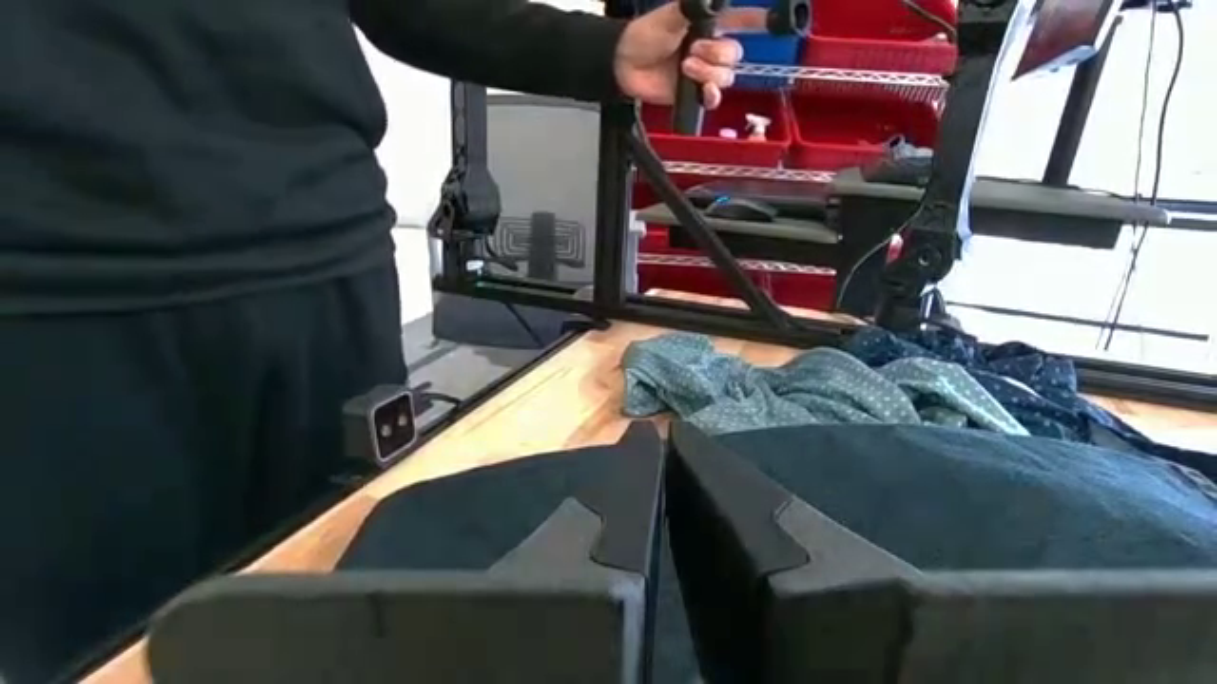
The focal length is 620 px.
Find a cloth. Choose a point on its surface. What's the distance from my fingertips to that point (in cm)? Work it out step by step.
Where the fingertips would meet: at (669, 447), depth ≈ 10.9 cm
Cloth: at (729, 396), depth ≈ 49.3 cm
Forward = object depth - fingertip depth = 49.3 - 10.9 = 38.4 cm
Right of the fingertips ≈ 8.5 cm
Down from the fingertips ≈ 2.5 cm
Straight-line distance = √(forward² + right² + down²) = √(38.4² + 8.5² + 2.5²) = 39.4 cm
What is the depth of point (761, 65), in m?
2.355
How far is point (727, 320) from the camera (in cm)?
79.0
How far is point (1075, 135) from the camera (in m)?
1.222
